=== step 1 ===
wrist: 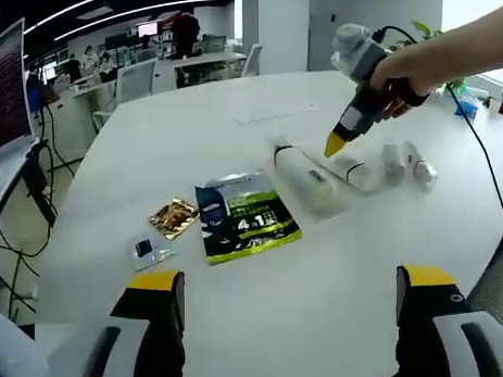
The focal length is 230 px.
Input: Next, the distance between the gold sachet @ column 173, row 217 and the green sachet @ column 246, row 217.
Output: 4.3 inches.
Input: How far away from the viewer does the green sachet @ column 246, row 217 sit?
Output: 12.0 inches.
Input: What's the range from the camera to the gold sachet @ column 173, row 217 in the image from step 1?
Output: 12.5 inches.
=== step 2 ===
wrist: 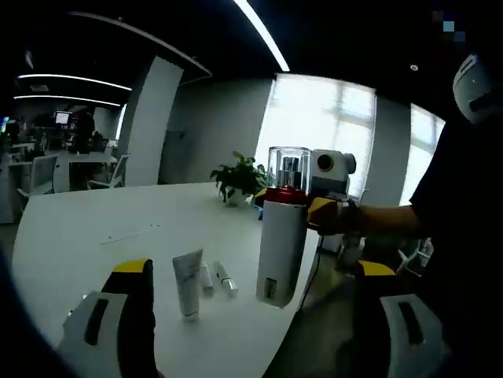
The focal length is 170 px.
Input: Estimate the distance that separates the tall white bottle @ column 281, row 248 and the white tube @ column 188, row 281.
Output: 7.3 inches.
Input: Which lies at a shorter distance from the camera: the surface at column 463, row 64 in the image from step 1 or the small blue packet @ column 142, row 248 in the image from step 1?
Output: The surface at column 463, row 64 in the image from step 1.
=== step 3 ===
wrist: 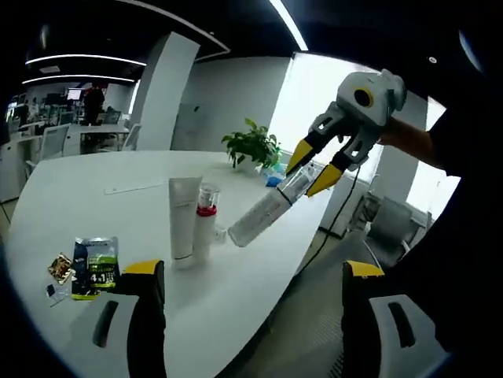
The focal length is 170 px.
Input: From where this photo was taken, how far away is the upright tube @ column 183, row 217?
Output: 9.6 inches.
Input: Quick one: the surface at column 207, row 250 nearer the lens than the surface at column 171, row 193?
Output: No.
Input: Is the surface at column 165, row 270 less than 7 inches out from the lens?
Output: No.
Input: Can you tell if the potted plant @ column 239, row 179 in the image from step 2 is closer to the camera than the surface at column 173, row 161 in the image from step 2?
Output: Yes.
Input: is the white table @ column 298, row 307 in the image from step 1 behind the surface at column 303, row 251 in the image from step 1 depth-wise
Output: No.
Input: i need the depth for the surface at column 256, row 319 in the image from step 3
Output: 8.7 inches.
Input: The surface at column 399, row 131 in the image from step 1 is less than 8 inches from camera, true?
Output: No.
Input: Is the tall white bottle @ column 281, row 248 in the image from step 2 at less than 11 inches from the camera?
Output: Yes.
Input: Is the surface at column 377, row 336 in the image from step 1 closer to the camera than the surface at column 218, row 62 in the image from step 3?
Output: Yes.
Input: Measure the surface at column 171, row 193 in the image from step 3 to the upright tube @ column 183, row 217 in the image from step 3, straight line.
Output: 1.9 inches.
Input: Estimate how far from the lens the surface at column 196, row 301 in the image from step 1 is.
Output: 8.5 inches.
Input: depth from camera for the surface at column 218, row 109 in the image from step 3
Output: 120.9 inches.
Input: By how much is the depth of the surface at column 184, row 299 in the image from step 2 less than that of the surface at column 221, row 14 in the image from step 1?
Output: 184.1 inches.
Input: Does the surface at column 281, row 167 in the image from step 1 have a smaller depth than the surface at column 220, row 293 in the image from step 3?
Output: No.
